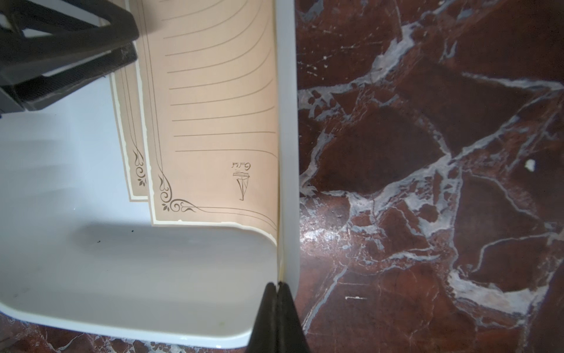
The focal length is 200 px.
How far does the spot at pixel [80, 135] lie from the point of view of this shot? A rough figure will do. 19 centimeters
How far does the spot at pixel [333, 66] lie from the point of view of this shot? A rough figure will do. 14 centimeters
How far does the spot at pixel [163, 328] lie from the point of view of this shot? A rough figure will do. 12 centimeters
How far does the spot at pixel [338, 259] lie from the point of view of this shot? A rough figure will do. 17 centimeters
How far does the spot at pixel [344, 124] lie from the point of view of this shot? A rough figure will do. 15 centimeters
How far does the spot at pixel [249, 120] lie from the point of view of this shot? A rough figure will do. 16 centimeters
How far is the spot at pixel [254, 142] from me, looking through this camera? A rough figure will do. 16 centimeters
